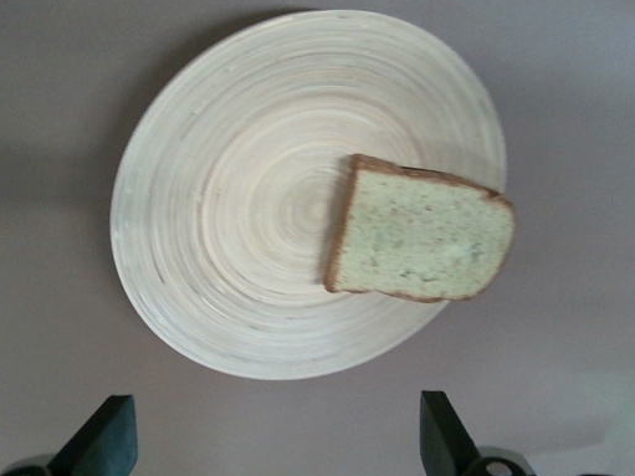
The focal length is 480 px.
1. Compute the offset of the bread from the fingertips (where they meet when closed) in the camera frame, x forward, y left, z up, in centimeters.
(22.3, -10.2, 4.9)
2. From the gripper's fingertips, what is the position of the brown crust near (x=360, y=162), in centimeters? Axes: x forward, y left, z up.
(19.5, -4.8, 10.6)
